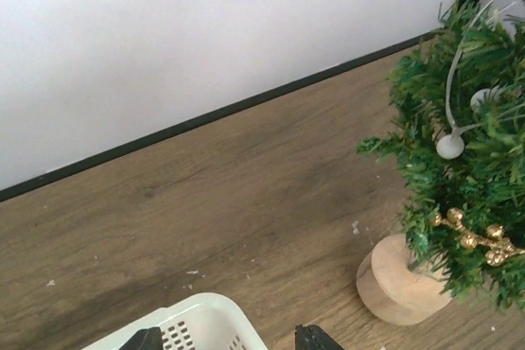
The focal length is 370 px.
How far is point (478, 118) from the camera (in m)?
0.218
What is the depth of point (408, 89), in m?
0.249
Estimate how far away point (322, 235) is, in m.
0.517
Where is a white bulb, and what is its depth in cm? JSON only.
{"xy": [450, 146], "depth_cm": 23.4}
